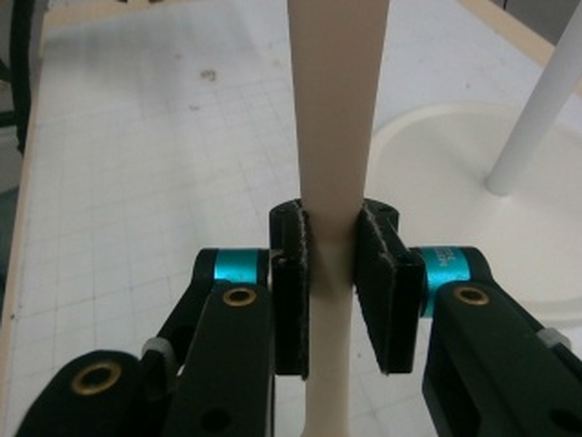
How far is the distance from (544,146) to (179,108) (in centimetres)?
32.2

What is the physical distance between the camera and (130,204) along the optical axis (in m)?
0.304

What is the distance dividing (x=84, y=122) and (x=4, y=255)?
7.47 inches

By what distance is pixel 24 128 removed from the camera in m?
0.510

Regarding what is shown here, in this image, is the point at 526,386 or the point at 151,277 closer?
the point at 526,386

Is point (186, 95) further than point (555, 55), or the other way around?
point (186, 95)

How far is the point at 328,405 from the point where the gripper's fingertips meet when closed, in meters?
0.068

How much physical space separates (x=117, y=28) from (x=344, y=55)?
1.650ft

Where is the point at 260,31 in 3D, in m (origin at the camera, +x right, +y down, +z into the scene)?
(-0.035, -0.220, 0.465)

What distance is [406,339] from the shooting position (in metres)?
0.079

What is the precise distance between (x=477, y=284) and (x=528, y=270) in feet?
0.709

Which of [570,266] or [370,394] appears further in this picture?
[570,266]

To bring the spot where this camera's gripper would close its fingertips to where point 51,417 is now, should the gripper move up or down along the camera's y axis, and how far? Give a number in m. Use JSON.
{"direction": "down", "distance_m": 0.018}

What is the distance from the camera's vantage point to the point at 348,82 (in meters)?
0.074

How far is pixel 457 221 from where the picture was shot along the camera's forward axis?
0.276 metres

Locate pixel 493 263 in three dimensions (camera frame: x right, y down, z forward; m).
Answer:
(0.131, 0.029, 0.254)

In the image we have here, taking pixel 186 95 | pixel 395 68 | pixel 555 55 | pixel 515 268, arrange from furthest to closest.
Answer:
1. pixel 395 68
2. pixel 186 95
3. pixel 515 268
4. pixel 555 55

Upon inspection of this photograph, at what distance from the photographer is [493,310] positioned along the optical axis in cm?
6.4

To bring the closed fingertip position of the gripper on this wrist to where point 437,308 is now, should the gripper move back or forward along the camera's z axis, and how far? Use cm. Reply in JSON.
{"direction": "back", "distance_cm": 4.3}

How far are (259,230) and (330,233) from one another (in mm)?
195

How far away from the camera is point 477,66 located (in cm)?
41.6

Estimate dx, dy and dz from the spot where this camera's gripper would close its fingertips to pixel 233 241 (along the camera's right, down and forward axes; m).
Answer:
(-0.049, 0.010, 0.169)

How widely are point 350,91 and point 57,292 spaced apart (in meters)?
0.258

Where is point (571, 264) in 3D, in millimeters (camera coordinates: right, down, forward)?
(180, 30, 253)

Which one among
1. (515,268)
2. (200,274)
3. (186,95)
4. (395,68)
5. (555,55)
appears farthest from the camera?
(395,68)

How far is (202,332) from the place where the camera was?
0.060 metres

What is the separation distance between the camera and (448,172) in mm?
305
